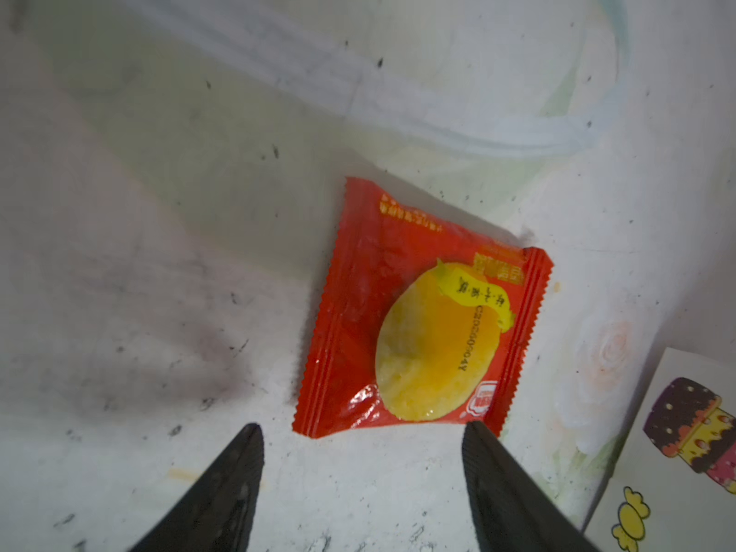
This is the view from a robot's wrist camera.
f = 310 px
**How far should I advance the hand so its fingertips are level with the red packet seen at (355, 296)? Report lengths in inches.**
1.1

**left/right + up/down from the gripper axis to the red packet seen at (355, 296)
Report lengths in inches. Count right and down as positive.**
-0.1, -1.3

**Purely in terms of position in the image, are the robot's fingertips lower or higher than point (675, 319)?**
Lower.

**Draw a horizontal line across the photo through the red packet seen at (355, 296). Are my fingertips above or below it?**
Below.

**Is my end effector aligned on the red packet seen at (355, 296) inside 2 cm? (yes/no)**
No.

